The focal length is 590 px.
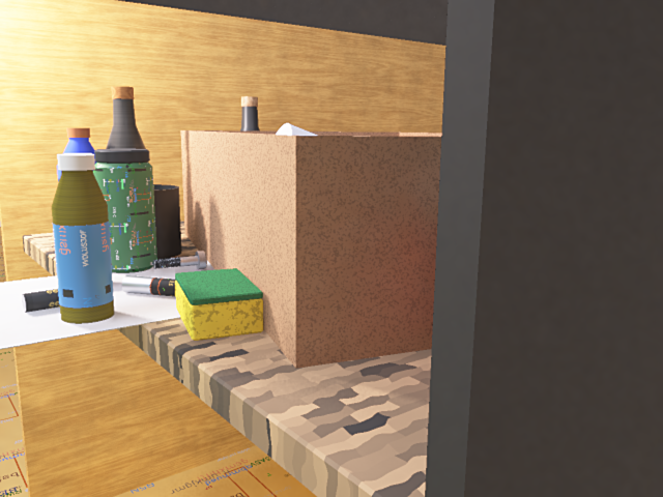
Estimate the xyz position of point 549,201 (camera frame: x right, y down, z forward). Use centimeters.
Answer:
(8.5, -1.8, 22.8)

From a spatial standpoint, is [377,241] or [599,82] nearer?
[599,82]

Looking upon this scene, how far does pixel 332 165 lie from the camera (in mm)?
416

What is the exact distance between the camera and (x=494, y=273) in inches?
8.43

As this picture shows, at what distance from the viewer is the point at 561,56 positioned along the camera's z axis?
217 mm

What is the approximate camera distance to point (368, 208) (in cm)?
43.3

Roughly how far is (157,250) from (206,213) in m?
0.087

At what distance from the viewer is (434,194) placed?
452 millimetres

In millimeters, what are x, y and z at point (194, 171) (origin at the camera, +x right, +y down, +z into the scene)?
(-197, -111, 843)

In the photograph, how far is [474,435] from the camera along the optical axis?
22.3cm

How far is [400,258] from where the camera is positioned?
451 mm

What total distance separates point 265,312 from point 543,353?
0.304 m

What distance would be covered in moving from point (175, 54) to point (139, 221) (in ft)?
1.980

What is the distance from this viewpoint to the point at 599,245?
0.257 meters

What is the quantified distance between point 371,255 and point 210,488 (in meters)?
1.038

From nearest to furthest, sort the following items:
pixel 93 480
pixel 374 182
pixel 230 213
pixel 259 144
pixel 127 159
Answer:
pixel 374 182 < pixel 259 144 < pixel 230 213 < pixel 127 159 < pixel 93 480

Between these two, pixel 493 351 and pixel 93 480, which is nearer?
pixel 493 351

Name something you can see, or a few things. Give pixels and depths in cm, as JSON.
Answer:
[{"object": "jar", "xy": [128, 207], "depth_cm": 69.2}, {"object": "sponge", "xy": [219, 303], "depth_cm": 48.9}, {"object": "bottle", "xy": [82, 242], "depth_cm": 51.4}, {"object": "battery", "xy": [149, 286], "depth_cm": 61.1}]
